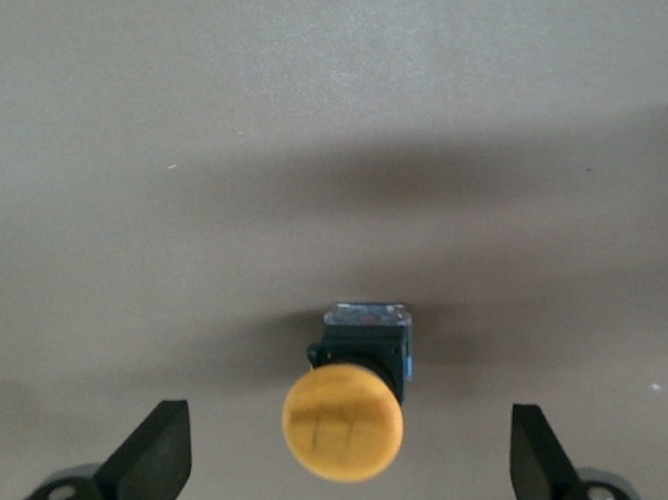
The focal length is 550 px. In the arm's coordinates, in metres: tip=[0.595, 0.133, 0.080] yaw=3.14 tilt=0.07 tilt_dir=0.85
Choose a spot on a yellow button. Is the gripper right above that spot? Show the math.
Yellow button: pixel (342, 421)
Where the gripper would land: (358, 406)
Offset right in the picture ≈ -0.005 m
Offset up in the picture ≈ -0.005 m
Picture right, in the arm's axes = (cos(yaw), sin(yaw)) = (cos(3.14), sin(3.14)) = (-1.000, 0.002)
Picture up, in the arm's axes = (-sin(yaw), cos(yaw)) = (-0.002, -1.000)
Move = offset right · picture right + offset up · picture up = -0.005 · (-1.000, 0.002) + (-0.005) · (-0.002, -1.000) = (0.005, 0.005) m
Goal = tip + move = (0.595, 0.133) + (0.005, 0.005) = (0.600, 0.138) m
Length of the move = √(0.005² + 0.005²) = 0.007 m
Lined up (within 0.02 m)? 0.007 < 0.02, so yes
